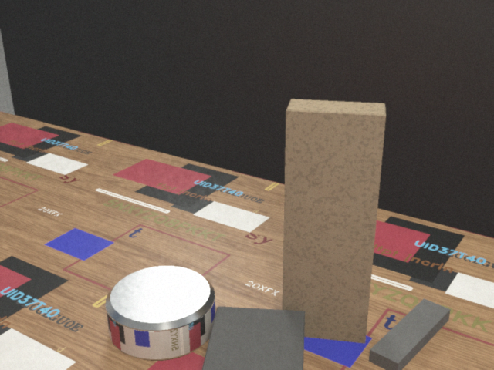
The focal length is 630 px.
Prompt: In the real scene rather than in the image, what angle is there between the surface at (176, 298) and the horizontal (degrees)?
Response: 0

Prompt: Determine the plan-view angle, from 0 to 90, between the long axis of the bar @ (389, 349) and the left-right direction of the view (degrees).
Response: 49

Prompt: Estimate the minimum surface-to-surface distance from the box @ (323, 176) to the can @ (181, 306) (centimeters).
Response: 5

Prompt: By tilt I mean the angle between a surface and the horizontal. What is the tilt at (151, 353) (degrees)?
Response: 90

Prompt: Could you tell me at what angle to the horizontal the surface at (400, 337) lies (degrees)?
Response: 0

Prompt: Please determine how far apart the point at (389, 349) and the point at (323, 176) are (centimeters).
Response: 14

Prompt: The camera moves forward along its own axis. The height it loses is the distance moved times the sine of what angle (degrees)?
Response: 25

